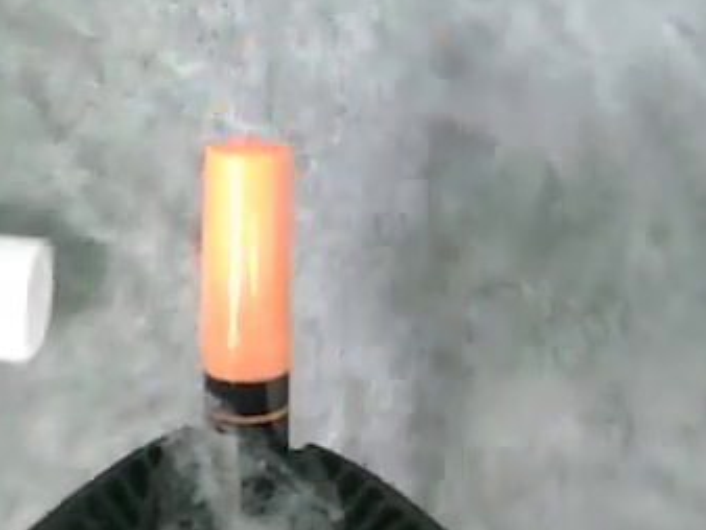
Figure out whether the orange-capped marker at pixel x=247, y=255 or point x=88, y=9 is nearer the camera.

The orange-capped marker at pixel x=247, y=255

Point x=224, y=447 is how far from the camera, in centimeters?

~12 centimeters

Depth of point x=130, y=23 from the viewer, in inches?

~6 inches

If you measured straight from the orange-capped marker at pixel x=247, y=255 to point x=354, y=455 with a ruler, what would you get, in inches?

~3 inches

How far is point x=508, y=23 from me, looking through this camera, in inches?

~6 inches

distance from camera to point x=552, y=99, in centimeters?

~16 centimeters

